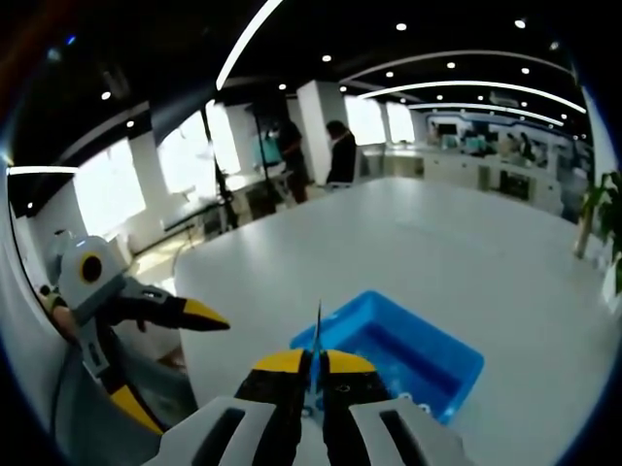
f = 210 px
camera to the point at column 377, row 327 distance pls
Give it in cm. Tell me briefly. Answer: Looks like 24.7 cm.
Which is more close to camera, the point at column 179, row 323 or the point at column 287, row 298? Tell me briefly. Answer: The closer one is the point at column 179, row 323.
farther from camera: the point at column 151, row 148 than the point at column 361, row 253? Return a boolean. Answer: true
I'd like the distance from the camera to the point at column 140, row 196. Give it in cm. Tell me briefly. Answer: Around 288.1 cm.
